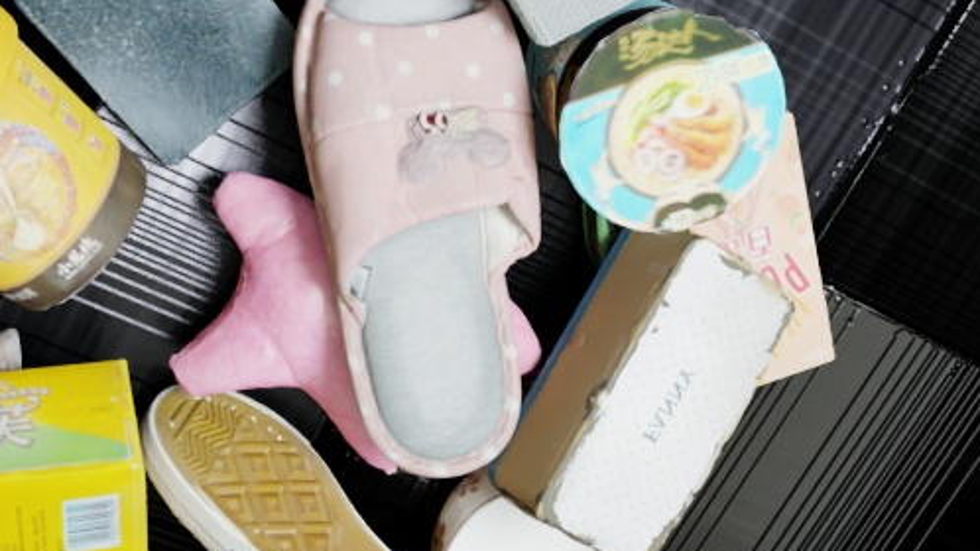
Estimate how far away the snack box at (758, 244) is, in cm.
100.2
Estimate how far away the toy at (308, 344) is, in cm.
94.3
